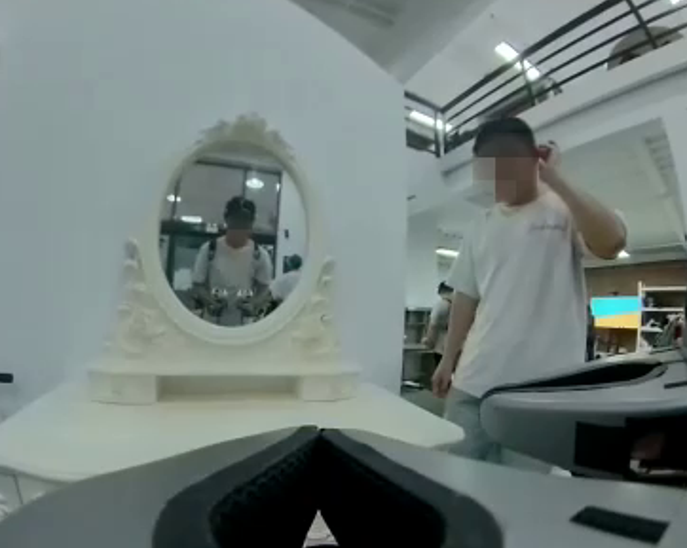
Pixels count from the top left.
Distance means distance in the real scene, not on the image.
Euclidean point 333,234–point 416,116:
3078 mm
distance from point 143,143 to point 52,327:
534 mm
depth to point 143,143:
624 mm
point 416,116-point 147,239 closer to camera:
point 147,239
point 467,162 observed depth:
2752 mm
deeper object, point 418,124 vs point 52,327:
point 418,124
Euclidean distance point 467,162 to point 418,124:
857 mm
